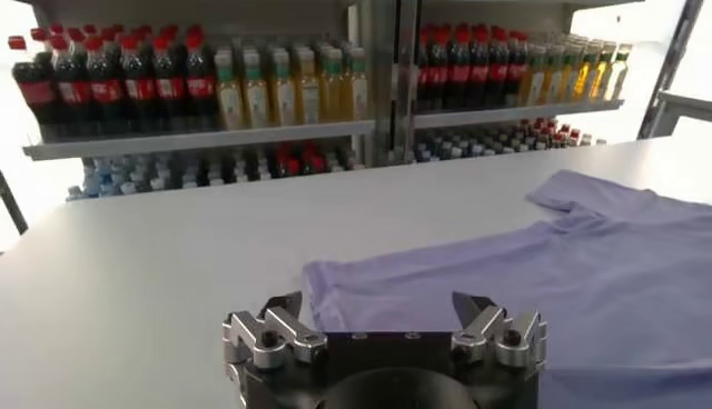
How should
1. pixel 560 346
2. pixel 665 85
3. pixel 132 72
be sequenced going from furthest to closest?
pixel 665 85
pixel 132 72
pixel 560 346

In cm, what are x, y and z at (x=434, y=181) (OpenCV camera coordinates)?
(11.4, -4.1, 55.7)

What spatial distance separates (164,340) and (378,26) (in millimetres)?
946

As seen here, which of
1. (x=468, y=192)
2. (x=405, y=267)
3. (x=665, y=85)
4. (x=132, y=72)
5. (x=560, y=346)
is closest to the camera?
(x=560, y=346)

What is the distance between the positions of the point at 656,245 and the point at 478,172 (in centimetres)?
24.8

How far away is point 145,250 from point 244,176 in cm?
70.2

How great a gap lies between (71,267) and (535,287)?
468 millimetres

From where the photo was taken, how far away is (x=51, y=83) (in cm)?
83.7

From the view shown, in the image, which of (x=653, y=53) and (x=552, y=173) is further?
(x=653, y=53)

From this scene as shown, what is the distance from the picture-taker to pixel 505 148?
1.325 meters

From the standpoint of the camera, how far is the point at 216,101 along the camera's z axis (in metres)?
0.969

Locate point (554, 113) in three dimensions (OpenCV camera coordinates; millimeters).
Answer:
(692, -335, 1289)

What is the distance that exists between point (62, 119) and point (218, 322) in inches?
34.61

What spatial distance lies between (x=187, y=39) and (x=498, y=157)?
78.8cm

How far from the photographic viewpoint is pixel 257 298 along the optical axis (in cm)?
33.8

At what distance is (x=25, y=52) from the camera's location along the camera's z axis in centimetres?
81.3

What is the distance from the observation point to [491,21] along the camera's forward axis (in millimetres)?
1441

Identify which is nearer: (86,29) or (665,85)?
(86,29)

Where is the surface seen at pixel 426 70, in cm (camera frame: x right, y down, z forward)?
(20.2, -41.5, 109.9)

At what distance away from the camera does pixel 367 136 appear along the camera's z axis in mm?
1164

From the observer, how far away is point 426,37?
109.8 centimetres

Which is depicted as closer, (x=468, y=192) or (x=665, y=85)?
(x=468, y=192)

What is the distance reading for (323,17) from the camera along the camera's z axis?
123.6cm
